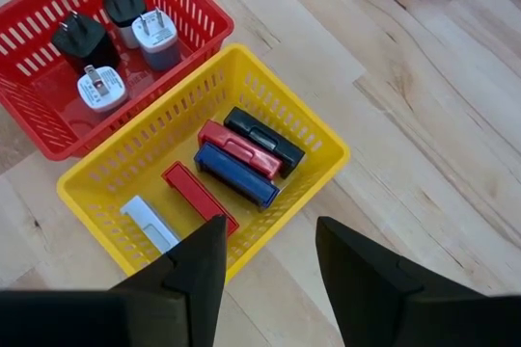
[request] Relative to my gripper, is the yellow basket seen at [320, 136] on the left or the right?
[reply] To grasp the yellow basket seen at [320, 136], the jaws have to slide right.
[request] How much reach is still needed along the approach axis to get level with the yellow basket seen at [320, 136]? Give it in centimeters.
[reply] Moving straight along its axis, the tool tip reaches the level of the yellow basket seen at [320, 136] after 11.5 centimeters.
